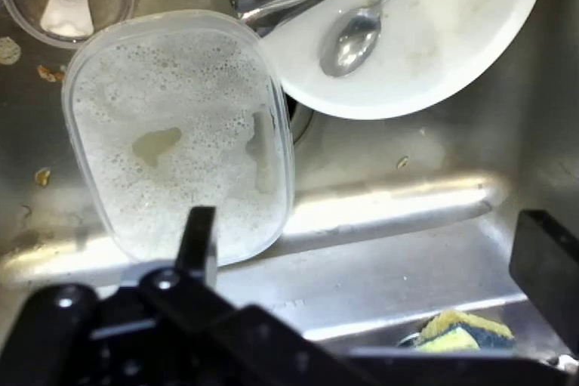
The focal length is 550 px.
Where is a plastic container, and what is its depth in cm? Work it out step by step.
Position in the image: (176, 112)
Edges: (79, 163), (287, 117)
Span in pixels = √((287 - 79)² + (163 - 117)²) = 213 px
Real span ≈ 15.3 cm
Distance = focal length × real span / span in pixels = 550 × 15.3 / 213 = 39.5 cm
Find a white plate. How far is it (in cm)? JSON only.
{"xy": [457, 10], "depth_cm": 41.7}
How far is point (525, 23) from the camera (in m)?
0.428
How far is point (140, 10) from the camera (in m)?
0.389
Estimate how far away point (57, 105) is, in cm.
42.6
